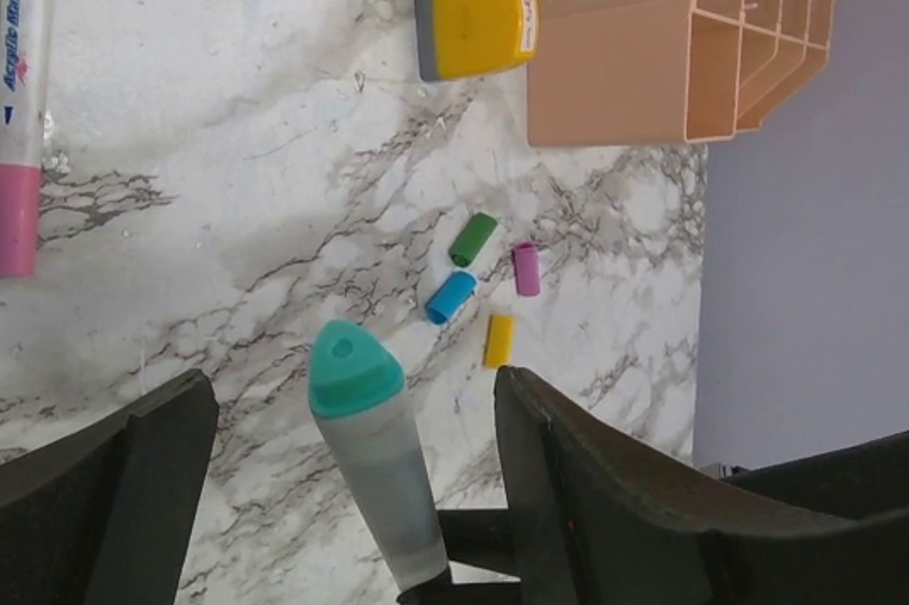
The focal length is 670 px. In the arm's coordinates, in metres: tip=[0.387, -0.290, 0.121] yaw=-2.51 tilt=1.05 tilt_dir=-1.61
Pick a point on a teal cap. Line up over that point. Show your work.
Teal cap: pixel (355, 371)
Where the gripper would land: (129, 329)
Offset right in the picture ≈ -0.045 m, after correcting for the viewing angle (in raw pixels, the point is right of the landing spot)
Offset up in the picture ≈ 0.018 m, after correcting for the viewing angle (in raw pixels, the point is below the landing spot)
Picture right, in the arm's axes = (cos(yaw), sin(yaw)) = (cos(-2.51), sin(-2.51)) = (-0.807, -0.590)
Picture up, in the arm's axes = (-sin(yaw), cos(yaw)) = (0.590, -0.807)
Move = offset right * picture right + offset up * picture up = -0.045 * (-0.807, -0.590) + 0.018 * (0.590, -0.807) = (0.047, 0.012) m
New position = tip + move = (0.387, -0.290) + (0.047, 0.012) = (0.434, -0.278) m
Length of the move = sqrt(0.047^2 + 0.012^2) = 0.049 m
Lined up to begin with (within 0.02 m)? 0.049 >= 0.02, so no
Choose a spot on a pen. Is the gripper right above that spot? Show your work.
Pen: pixel (395, 497)
Where the gripper would land: (129, 329)
Offset right in the picture ≈ -0.025 m, after correcting for the viewing angle (in raw pixels, the point is right of the landing spot)
Offset up in the picture ≈ -0.008 m
Picture right, in the arm's axes = (cos(yaw), sin(yaw)) = (cos(-2.51), sin(-2.51)) = (-0.807, -0.590)
Picture up, in the arm's axes = (-sin(yaw), cos(yaw)) = (0.590, -0.807)
Move = offset right * picture right + offset up * picture up = -0.025 * (-0.807, -0.590) + (-0.008) * (0.590, -0.807) = (0.015, 0.021) m
New position = tip + move = (0.387, -0.290) + (0.015, 0.021) = (0.402, -0.269) m
Length of the move = sqrt(0.015^2 + 0.021^2) = 0.026 m
Lined up (within 0.02 m)? 0.026 >= 0.02, so no
